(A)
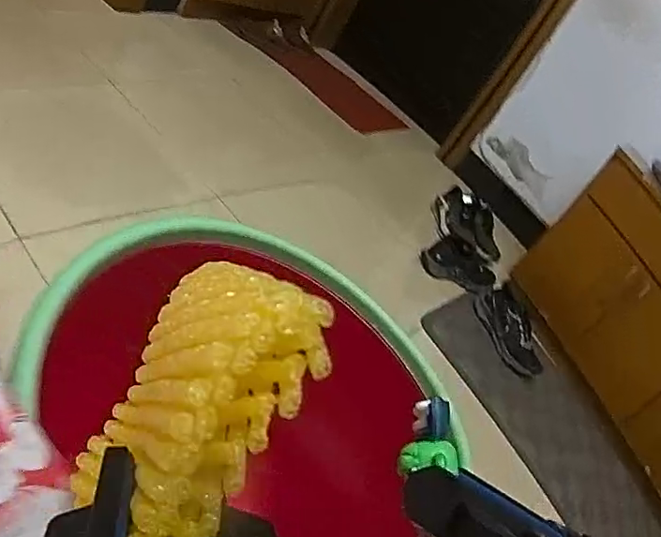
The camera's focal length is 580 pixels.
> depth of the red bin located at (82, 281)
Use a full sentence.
From where the picture was taken, the red bin located at (82, 281) is about 0.8 ft away.
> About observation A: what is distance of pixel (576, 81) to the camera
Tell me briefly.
The z-distance from the camera to pixel (576, 81) is 6.5 ft.
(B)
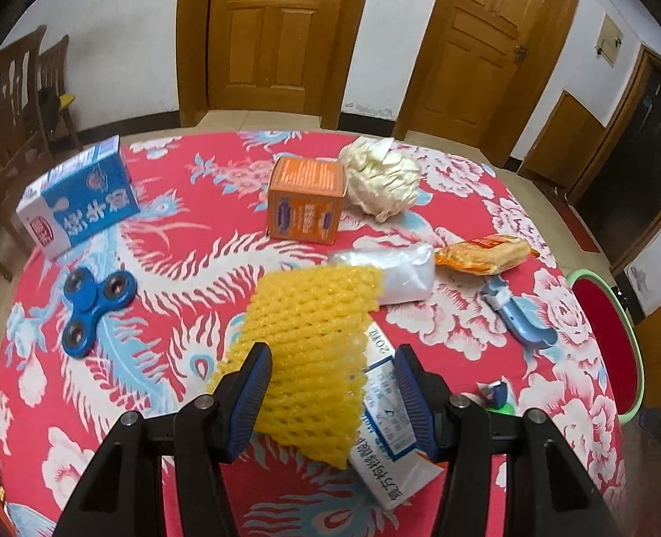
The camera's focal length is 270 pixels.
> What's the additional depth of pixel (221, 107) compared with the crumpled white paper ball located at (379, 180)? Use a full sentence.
The extra depth of pixel (221, 107) over the crumpled white paper ball located at (379, 180) is 4.4 ft.
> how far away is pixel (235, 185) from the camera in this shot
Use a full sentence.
Relative to the camera, pixel (235, 185) sits at a depth of 0.7 ft.
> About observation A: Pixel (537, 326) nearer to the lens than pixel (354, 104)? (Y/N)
Y
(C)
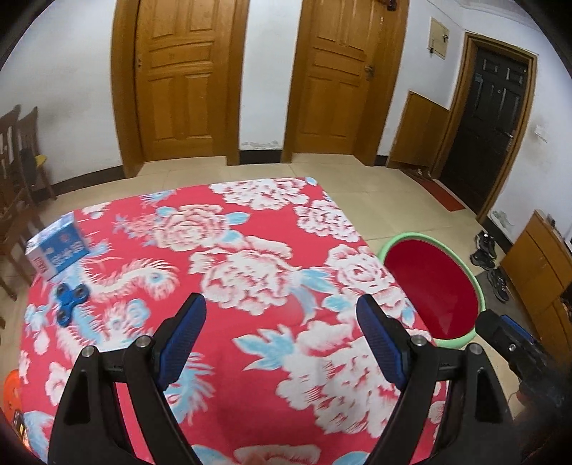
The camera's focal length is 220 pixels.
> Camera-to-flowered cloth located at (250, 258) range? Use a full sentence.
The flowered cloth located at (250, 258) lies at roughly 0.9 ft from the camera.
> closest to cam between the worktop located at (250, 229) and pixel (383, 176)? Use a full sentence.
Between pixel (383, 176) and the worktop located at (250, 229), the nearer to the camera turns out to be the worktop located at (250, 229).
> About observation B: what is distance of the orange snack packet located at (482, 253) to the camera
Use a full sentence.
The z-distance from the camera to the orange snack packet located at (482, 253) is 0.6 ft.
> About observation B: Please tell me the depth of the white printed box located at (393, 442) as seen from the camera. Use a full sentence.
From the look of it, the white printed box located at (393, 442) is 0.3 ft from the camera.
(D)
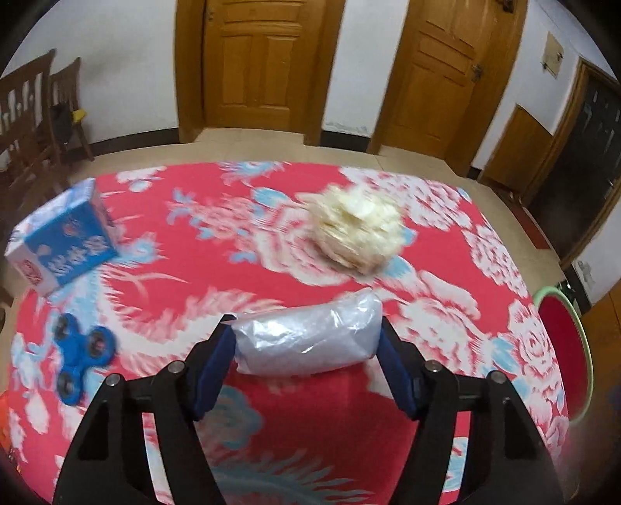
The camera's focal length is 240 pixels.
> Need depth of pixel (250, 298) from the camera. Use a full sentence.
Relative to the camera, pixel (250, 298) sits at a depth of 0.5 ft.
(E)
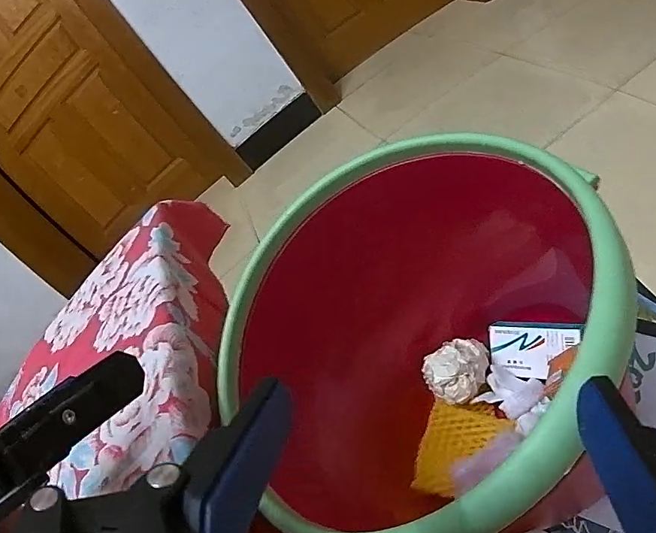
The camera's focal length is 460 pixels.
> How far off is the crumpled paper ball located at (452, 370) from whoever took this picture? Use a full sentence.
In camera coordinates, the crumpled paper ball located at (452, 370) has a depth of 1.3 ft.
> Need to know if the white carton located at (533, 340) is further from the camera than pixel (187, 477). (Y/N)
Y
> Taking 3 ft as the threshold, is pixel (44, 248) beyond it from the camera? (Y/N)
Y
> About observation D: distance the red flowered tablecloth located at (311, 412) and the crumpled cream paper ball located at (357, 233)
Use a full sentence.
The 3D distance between the red flowered tablecloth located at (311, 412) and the crumpled cream paper ball located at (357, 233) comes to 0.4 ft.
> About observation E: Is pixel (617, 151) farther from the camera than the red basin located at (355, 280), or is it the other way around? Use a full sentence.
Of pixel (617, 151) and the red basin located at (355, 280), the more remote from the camera is pixel (617, 151).
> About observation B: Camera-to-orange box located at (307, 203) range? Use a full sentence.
The photo places the orange box located at (307, 203) at a depth of 0.5 ft.
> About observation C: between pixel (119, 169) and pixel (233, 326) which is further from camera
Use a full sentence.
Between pixel (119, 169) and pixel (233, 326), the object deeper in the scene is pixel (119, 169).
